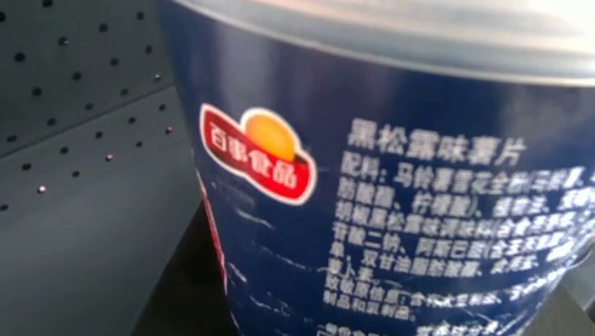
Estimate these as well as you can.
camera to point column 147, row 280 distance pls 311 mm
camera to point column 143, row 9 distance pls 292 mm
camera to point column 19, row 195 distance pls 309 mm
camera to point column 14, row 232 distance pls 316 mm
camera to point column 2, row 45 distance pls 252 mm
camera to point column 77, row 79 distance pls 292 mm
